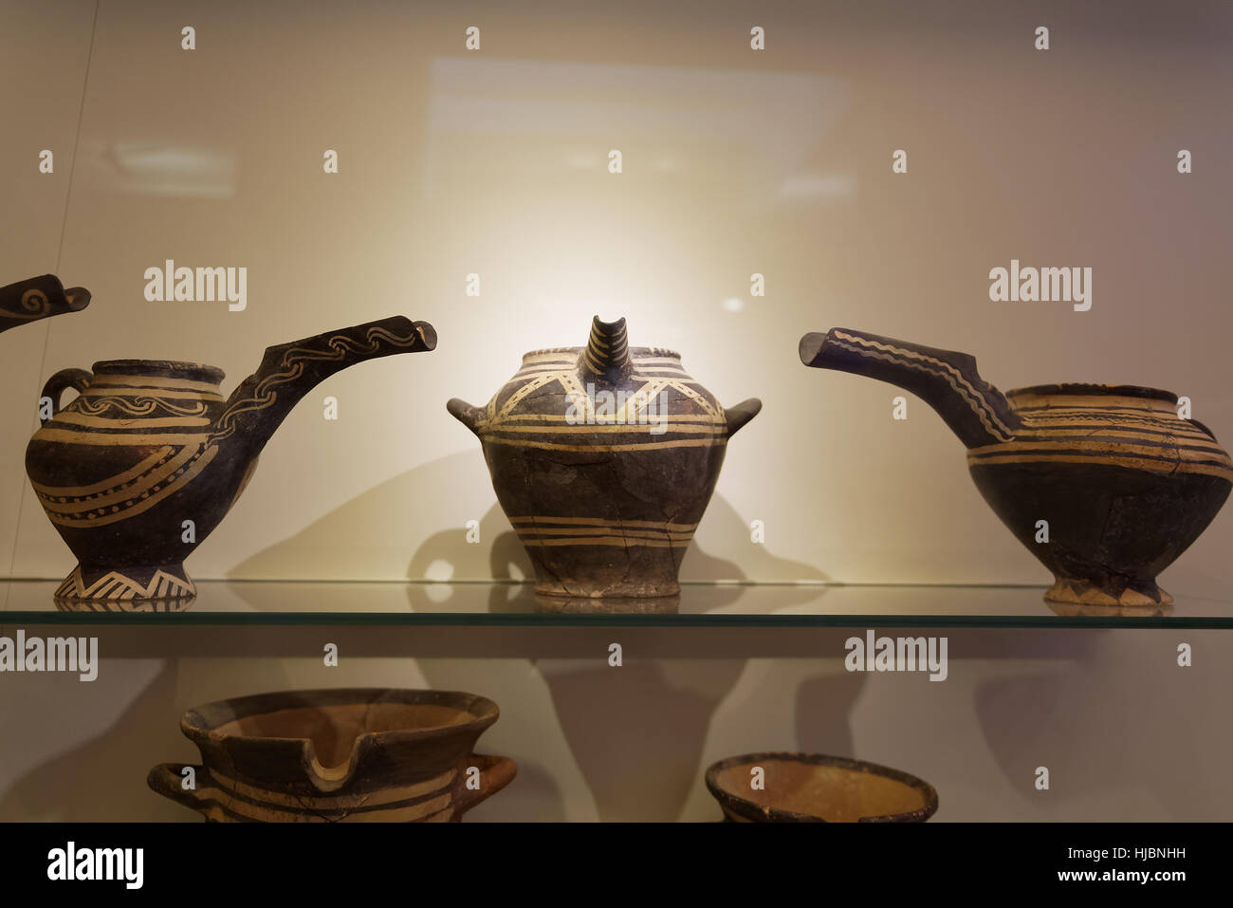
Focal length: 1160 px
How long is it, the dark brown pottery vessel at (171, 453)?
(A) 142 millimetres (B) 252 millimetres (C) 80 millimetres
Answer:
B
